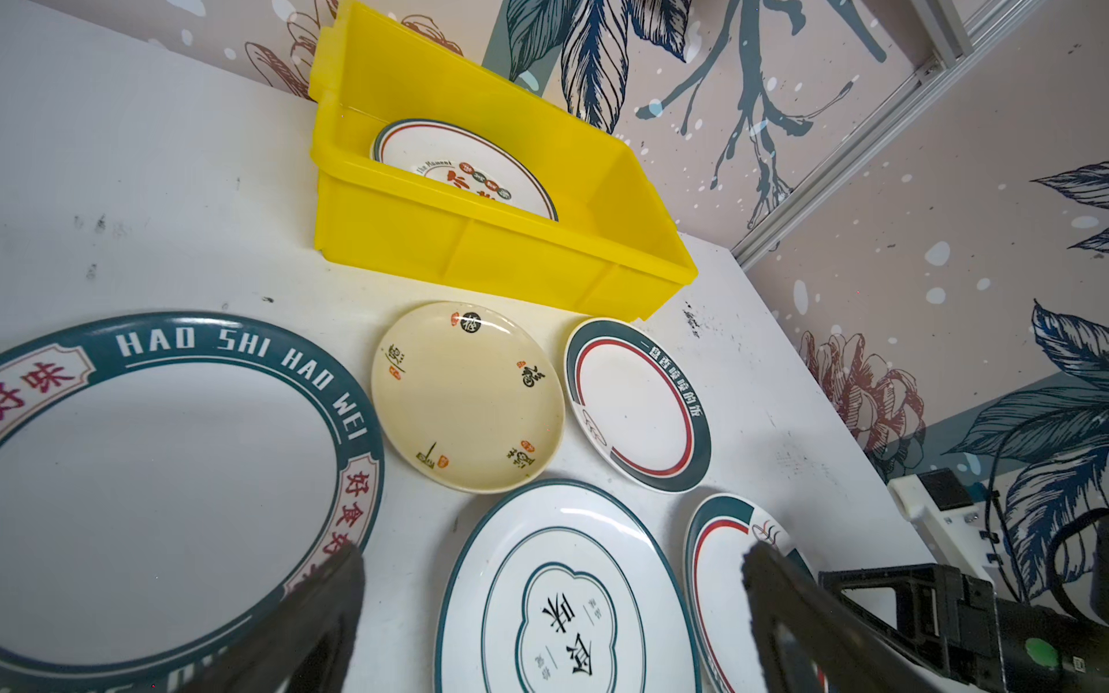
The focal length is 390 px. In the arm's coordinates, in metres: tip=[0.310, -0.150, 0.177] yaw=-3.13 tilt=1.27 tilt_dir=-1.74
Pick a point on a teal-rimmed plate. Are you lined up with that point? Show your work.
Teal-rimmed plate: pixel (564, 610)
Going straight down, the gripper lands at: (388, 653)
Offset right in the image ~ 0.102 m
Offset up in the image ~ 0.026 m
Image right, in the arm's axes = (cos(yaw), sin(yaw)) = (cos(-3.13), sin(-3.13)) = (-1.000, -0.012)
Image up, in the arm's axes = (-sin(yaw), cos(yaw)) = (0.012, -1.000)
Move = offset right * image right + offset up * image up = 0.102 * (-1.000, -0.012) + 0.026 * (0.012, -1.000) = (-0.102, -0.027) m
Target = tip + move = (0.310, -0.150) + (-0.102, -0.027) = (0.208, -0.177) m
Length of the move = sqrt((-0.102)**2 + (-0.027)**2) = 0.106 m
Lined up (within 0.02 m)? 0.106 >= 0.02, so no
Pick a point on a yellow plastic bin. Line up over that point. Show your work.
Yellow plastic bin: pixel (606, 261)
Going straight down, the gripper lands at: (388, 653)
Offset right in the image ~ 0.108 m
Offset up in the image ~ 0.276 m
Image right, in the arm's axes = (cos(yaw), sin(yaw)) = (cos(-3.13), sin(-3.13)) = (-1.000, -0.012)
Image up, in the arm's axes = (-sin(yaw), cos(yaw)) = (0.012, -1.000)
Move = offset right * image right + offset up * image up = 0.108 * (-1.000, -0.012) + 0.276 * (0.012, -1.000) = (-0.105, -0.277) m
Target = tip + move = (0.310, -0.150) + (-0.105, -0.277) = (0.205, -0.427) m
Length of the move = sqrt((-0.105)**2 + (-0.277)**2) = 0.296 m
Lined up to begin with (within 0.02 m)? 0.296 >= 0.02, so no
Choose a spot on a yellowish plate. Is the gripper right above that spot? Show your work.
Yellowish plate: pixel (464, 381)
Going straight down, the gripper lands at: (388, 653)
Offset right in the image ~ 0.014 m
Offset up in the image ~ 0.163 m
Image right, in the arm's axes = (cos(yaw), sin(yaw)) = (cos(-3.13), sin(-3.13)) = (-1.000, -0.012)
Image up, in the arm's axes = (-sin(yaw), cos(yaw)) = (0.012, -1.000)
Move = offset right * image right + offset up * image up = 0.014 * (-1.000, -0.012) + 0.163 * (0.012, -1.000) = (-0.012, -0.163) m
Target = tip + move = (0.310, -0.150) + (-0.012, -0.163) = (0.298, -0.313) m
Length of the move = sqrt((-0.012)**2 + (-0.163)**2) = 0.163 m
Lined up (within 0.02 m)? 0.163 >= 0.02, so no
